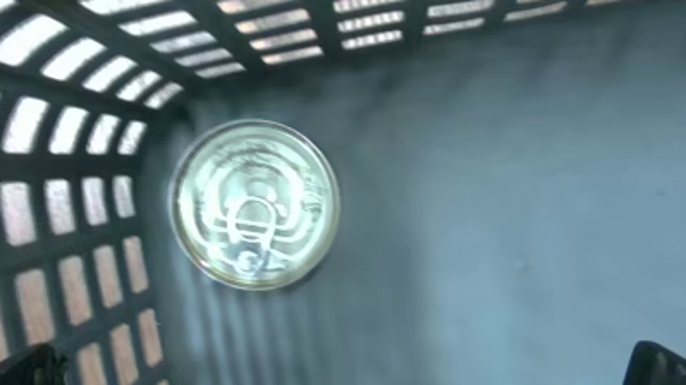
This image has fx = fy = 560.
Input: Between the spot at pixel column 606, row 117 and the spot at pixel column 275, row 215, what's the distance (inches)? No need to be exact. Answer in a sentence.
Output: The estimated distance from the spot at pixel column 275, row 215 to the spot at pixel column 606, row 117 is 6 inches.
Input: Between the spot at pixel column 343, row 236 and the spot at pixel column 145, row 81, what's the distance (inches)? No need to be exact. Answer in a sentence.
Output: The estimated distance from the spot at pixel column 145, row 81 to the spot at pixel column 343, row 236 is 5 inches.
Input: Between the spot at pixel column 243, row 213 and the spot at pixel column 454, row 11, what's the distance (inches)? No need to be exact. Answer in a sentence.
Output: The estimated distance from the spot at pixel column 454, row 11 to the spot at pixel column 243, row 213 is 5 inches.
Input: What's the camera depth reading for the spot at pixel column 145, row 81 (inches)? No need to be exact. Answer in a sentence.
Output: The range from the camera to the spot at pixel column 145, row 81 is 10 inches.
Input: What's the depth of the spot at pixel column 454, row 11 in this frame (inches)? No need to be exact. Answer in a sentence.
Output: Measured from the camera, the spot at pixel column 454, row 11 is 9 inches away.
